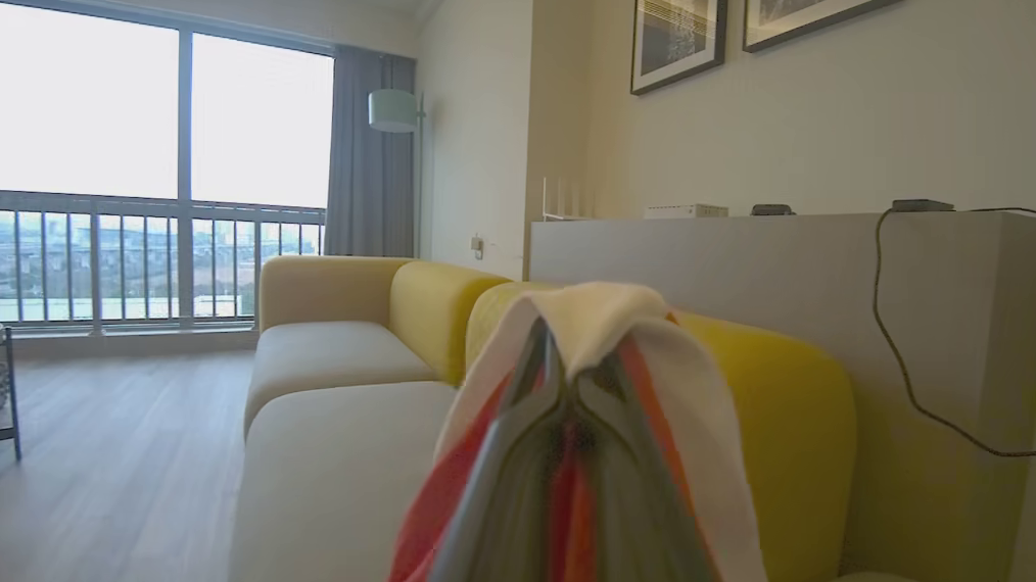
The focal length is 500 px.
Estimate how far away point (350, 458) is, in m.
1.008
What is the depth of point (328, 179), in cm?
322.0
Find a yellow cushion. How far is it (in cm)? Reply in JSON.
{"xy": [438, 290], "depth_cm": 184.5}
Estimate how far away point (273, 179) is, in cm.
315.4
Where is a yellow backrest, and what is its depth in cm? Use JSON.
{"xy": [789, 382], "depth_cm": 73.0}
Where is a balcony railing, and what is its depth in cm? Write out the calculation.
Pixel: (94, 261)
Opposite edges: (135, 325), (142, 198)
Size in the image = √((142 - 135)² + (325 - 198)²) = 127 px
Real size ≈ 72.3 cm
Depth = focal length × real size / size in the image = 500 × 72.3 / 127 = 284.6 cm
